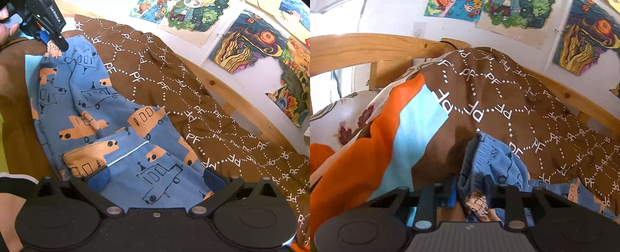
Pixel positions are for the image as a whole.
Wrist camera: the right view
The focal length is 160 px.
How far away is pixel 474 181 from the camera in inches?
5.32

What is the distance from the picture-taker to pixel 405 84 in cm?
15.1

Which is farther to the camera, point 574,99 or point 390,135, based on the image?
point 574,99

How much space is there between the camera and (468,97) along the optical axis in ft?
0.798

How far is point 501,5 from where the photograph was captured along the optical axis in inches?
18.55

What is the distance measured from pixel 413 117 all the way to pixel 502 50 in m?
0.522

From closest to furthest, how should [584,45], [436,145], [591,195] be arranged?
1. [436,145]
2. [591,195]
3. [584,45]

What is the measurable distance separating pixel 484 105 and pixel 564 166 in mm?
232

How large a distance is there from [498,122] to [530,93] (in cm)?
17.6

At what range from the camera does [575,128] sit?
16.87 inches

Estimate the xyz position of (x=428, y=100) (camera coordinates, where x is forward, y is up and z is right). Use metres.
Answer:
(0.168, 0.028, -0.040)

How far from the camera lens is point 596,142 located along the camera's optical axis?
43.0cm

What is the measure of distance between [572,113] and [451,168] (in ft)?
1.710

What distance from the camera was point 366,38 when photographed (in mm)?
199

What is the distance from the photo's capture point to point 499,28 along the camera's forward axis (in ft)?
1.691

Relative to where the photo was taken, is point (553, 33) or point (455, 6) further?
point (455, 6)

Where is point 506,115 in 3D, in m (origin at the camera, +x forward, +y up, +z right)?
(0.270, 0.019, 0.072)
